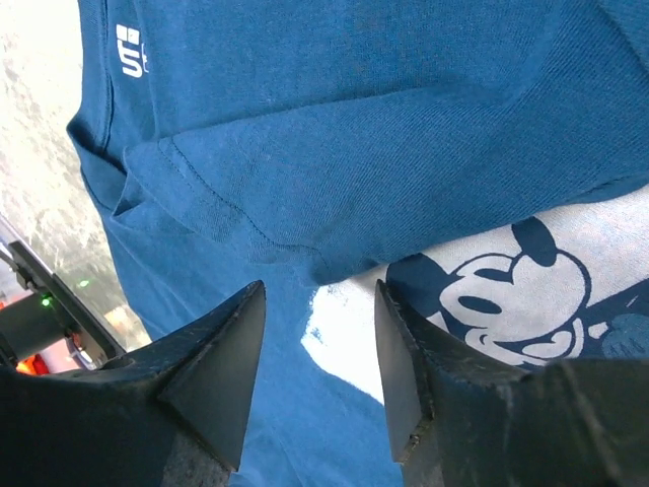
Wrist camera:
Tell me how far into the scene pixel (x=459, y=360) sits, measured from the camera. Answer in centimeters. No need to be exact. Digits only. 8
depth check: pixel (x=433, y=240) vs pixel (x=214, y=248), which is farther pixel (x=214, y=248)
Estimate the true distance between pixel (x=134, y=220) and pixel (x=459, y=360). Answer in centimeters. No need to be exact. Digits only. 17
Judging by depth only, is pixel (x=134, y=220) nearer to the viewer than pixel (x=542, y=83)? Yes or no? No
Figure out whether pixel (x=616, y=108) or pixel (x=419, y=94) is nearer the camera. pixel (x=616, y=108)
